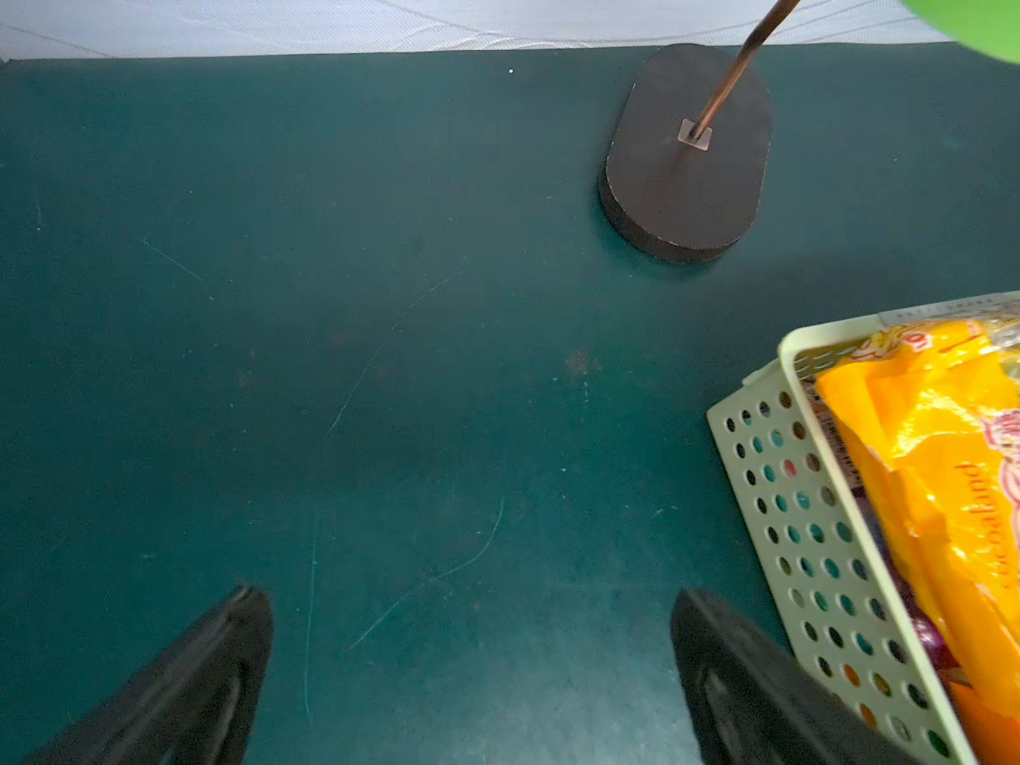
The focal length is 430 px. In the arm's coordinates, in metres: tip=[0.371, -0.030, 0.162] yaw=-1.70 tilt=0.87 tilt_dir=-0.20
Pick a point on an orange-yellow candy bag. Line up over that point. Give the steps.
Orange-yellow candy bag: at (978, 492)
Spot straight below the gripper: (450, 585)
Offset right in the image: about 0.196 m
Offset up in the image: about 0.033 m
Image right, in the arm's axes = (cos(yaw), sin(yaw)) = (cos(-1.70), sin(-1.70)) = (-0.129, -0.992)
Image up, in the arm's axes = (-sin(yaw), cos(yaw)) = (0.992, -0.129)
Move = offset right * image right + offset up * image up = 0.196 * (-0.129, -0.992) + 0.033 * (0.992, -0.129) = (0.007, -0.199) m
Goal = tip + move = (0.371, -0.030) + (0.007, -0.199) = (0.378, -0.229) m
Distance to move = sqrt(0.007^2 + (-0.199)^2) = 0.199 m
Lined up before the move (within 0.02 m)? 0.199 >= 0.02, so no
